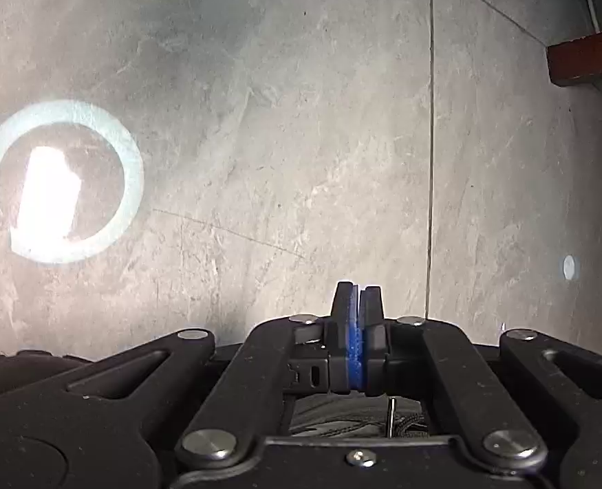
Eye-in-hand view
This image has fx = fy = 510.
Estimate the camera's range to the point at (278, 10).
26.0 centimetres

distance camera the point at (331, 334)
11.9 centimetres

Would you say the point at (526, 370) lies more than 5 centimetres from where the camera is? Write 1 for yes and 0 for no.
1

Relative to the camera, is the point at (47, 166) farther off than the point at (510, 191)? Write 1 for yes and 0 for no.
0

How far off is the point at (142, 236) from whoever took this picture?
21.9 centimetres

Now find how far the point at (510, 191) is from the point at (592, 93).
25.6 centimetres

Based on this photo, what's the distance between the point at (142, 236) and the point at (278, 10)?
14.3 centimetres

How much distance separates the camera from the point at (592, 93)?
52.8 centimetres

